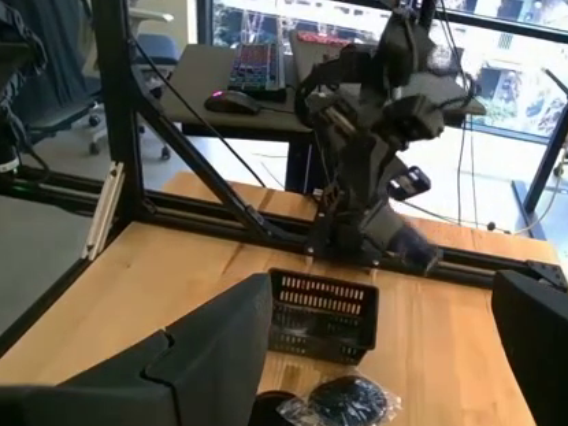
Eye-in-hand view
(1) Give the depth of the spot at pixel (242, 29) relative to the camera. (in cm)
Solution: roughly 348.8 centimeters
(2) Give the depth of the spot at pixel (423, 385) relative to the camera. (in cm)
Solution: roughly 53.6 centimeters
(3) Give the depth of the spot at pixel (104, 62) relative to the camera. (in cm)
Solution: roughly 64.3 centimeters
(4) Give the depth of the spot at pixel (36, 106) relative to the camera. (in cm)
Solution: roughly 290.6 centimeters
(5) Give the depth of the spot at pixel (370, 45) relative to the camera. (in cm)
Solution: roughly 56.2 centimeters
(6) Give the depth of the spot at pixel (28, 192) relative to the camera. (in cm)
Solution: roughly 81.7 centimeters
